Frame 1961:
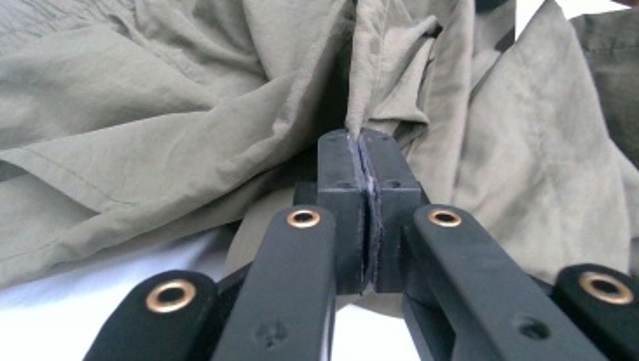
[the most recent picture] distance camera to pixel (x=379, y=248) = 8.5 cm
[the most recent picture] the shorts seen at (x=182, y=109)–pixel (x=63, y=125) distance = 5.3 cm
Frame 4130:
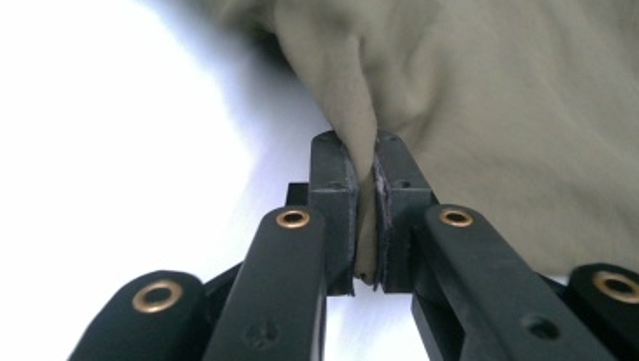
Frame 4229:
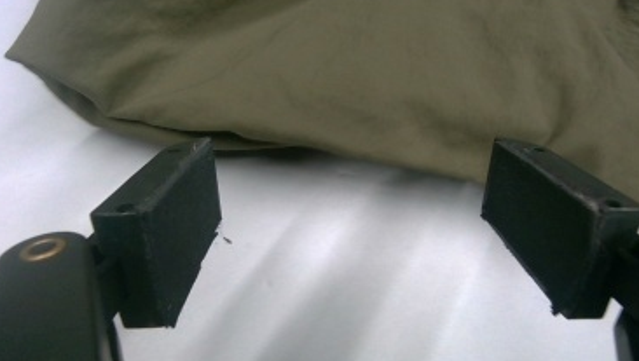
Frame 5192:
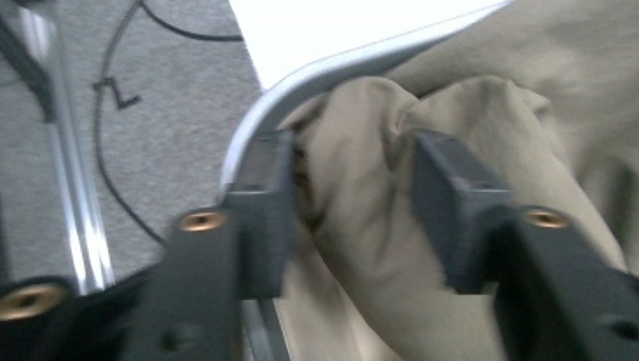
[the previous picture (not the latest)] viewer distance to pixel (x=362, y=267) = 13.5 cm
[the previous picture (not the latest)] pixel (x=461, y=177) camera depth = 15.9 cm
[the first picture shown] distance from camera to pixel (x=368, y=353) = 16.0 cm
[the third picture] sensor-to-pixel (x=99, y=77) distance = 14.4 cm
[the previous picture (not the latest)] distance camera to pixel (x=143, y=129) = 13.8 cm
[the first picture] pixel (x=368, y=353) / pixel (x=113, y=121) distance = 15.4 cm
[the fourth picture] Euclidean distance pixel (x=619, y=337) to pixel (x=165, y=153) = 97.6 cm
